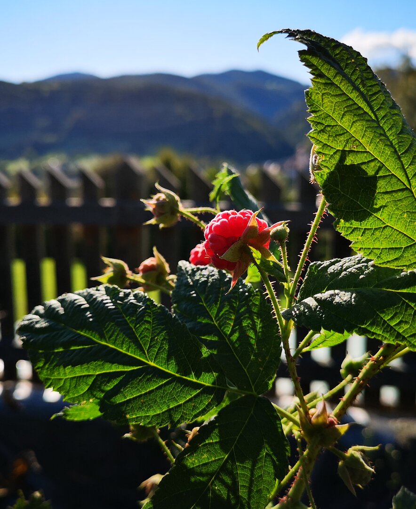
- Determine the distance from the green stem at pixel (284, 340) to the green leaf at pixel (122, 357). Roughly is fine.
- around 0.05 meters
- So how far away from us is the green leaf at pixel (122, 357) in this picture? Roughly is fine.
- around 0.21 meters
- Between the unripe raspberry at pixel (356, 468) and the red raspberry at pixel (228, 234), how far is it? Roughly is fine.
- around 0.08 meters
